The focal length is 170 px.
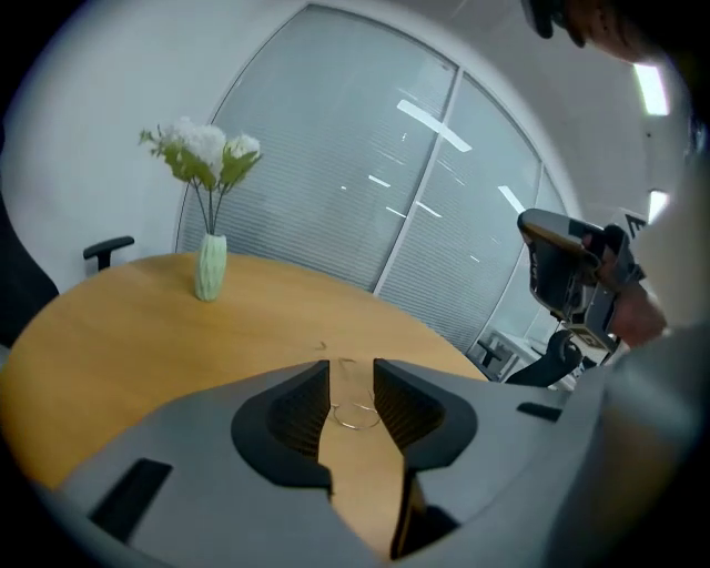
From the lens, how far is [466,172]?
0.769 meters

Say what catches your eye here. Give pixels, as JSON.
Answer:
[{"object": "glasses", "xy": [356, 415]}]

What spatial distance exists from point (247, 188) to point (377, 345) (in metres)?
0.825

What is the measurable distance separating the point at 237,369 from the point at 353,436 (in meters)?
0.160

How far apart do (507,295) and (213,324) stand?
1.810 m

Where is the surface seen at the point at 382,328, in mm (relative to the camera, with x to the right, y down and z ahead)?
(77, 132, 459)

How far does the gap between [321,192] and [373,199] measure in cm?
24.6

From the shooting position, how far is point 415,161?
718mm

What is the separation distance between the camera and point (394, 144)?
67.6cm

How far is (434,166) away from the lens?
2.413 ft

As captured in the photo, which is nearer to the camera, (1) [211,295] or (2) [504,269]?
(1) [211,295]

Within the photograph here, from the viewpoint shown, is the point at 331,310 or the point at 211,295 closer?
the point at 211,295

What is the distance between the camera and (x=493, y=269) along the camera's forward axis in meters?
1.021

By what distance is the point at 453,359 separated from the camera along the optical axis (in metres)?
0.433

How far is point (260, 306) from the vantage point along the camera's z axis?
0.320 meters

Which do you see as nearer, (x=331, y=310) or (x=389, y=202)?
(x=331, y=310)

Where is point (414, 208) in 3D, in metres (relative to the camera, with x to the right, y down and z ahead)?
(0.304, -0.381, 0.789)

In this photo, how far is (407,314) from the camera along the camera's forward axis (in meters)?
0.702
